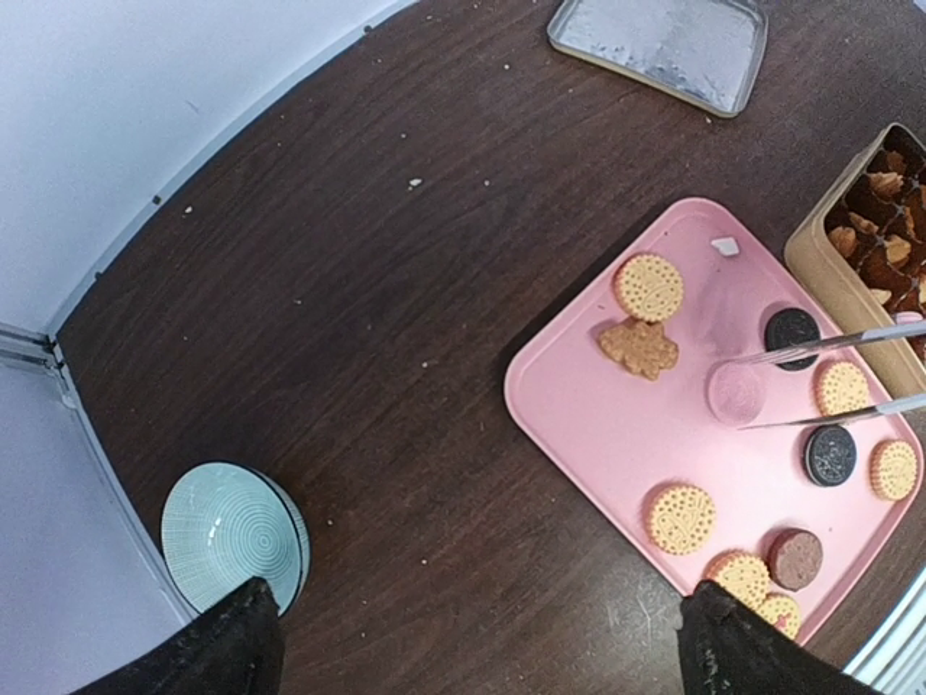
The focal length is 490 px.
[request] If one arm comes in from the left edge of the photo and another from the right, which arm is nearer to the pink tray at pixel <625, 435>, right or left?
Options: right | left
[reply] right
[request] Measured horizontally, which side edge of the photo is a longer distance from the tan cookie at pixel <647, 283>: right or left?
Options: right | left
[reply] left
